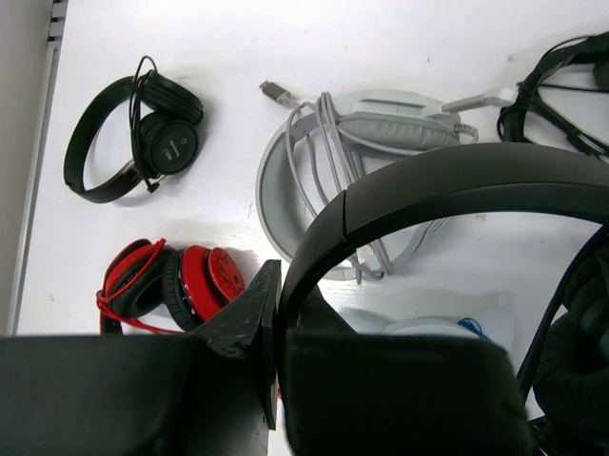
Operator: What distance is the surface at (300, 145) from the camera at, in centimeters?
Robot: I'd estimate 42.0cm.
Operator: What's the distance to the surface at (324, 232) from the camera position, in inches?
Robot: The surface at (324, 232) sits about 3.5in away.
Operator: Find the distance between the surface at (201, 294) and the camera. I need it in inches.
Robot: 13.6in from the camera.
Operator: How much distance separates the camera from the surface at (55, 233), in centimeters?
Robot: I'd say 48.3cm.
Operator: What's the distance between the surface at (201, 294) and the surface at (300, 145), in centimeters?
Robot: Straight line: 19.4cm.
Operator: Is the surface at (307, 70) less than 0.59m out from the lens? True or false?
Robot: true
